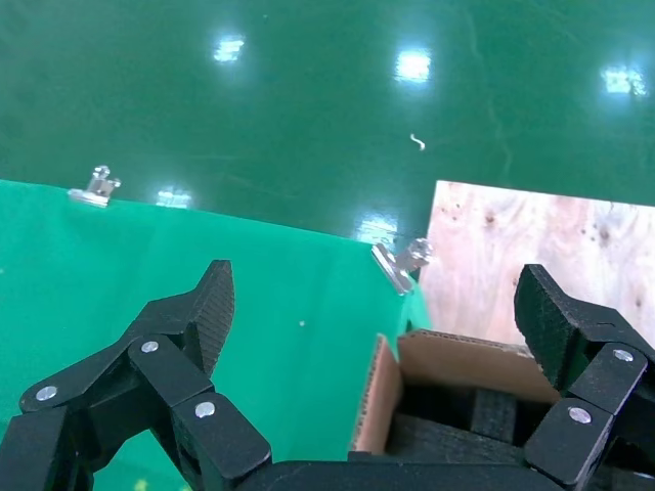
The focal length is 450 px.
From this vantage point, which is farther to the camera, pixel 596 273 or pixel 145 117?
pixel 145 117

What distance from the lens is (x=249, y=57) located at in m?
0.778

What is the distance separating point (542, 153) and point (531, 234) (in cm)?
12.8

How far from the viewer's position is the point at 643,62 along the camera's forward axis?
1.979ft

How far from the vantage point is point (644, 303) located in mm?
483

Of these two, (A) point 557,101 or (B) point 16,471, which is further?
(A) point 557,101

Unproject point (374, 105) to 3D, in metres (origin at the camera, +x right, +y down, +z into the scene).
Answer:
(0.072, -0.214, 0.684)

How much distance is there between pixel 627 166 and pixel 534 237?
0.165 meters

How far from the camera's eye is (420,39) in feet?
2.321

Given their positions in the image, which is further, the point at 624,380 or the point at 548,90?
the point at 548,90

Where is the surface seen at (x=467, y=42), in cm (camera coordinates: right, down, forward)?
(21.8, -31.6, 68.4)

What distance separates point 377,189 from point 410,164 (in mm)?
61

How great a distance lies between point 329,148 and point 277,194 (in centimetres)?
10.4

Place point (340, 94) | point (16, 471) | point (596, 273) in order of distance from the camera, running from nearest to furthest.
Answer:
point (16, 471)
point (596, 273)
point (340, 94)

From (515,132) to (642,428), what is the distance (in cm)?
59.1

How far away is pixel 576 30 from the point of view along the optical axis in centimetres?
64.6

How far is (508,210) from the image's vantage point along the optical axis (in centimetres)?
56.2

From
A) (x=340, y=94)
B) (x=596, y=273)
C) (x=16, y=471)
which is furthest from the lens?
(x=340, y=94)

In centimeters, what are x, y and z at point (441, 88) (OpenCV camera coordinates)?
(17.3, -23.7, 66.6)

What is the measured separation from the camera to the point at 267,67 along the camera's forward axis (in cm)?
76.1

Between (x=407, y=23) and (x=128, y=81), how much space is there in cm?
50.6

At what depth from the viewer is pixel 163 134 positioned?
764mm

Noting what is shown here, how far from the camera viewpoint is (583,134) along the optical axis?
58.9cm
